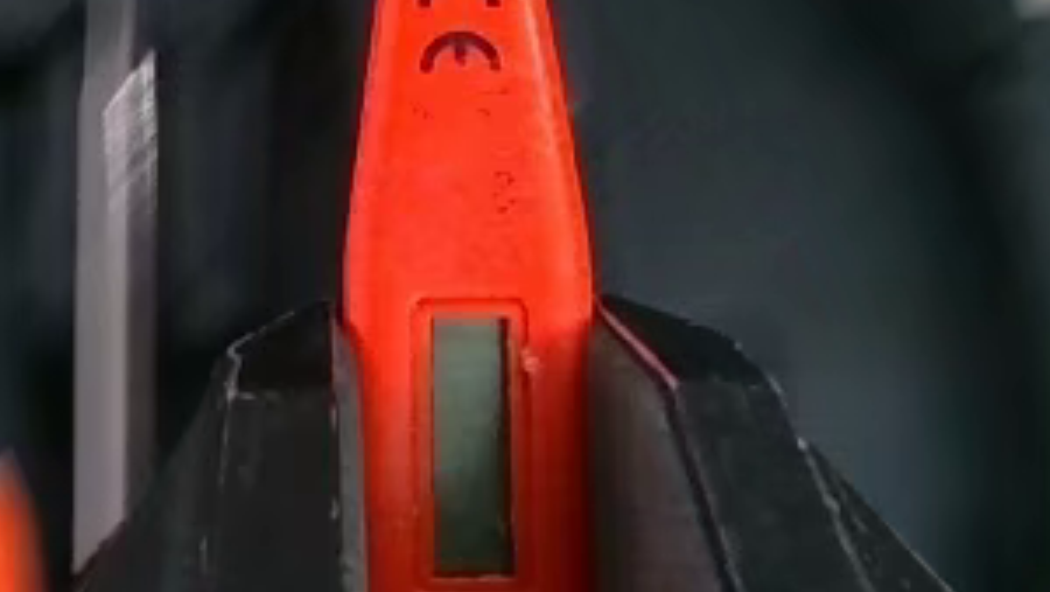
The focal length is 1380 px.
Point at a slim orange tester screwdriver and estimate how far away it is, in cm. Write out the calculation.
Location: (470, 296)
Endpoints: (346, 266), (588, 259)
Span in pixels = sqrt((588 - 346)^2 + (266 - 259)^2) = 242 px
Actual span ≈ 1.6 cm
Distance from the camera = focal length * actual span / span in pixels = 1380 * 1.6 / 242 = 9.1 cm
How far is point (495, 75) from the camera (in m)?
0.091
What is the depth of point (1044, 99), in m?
0.120
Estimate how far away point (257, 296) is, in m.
0.133
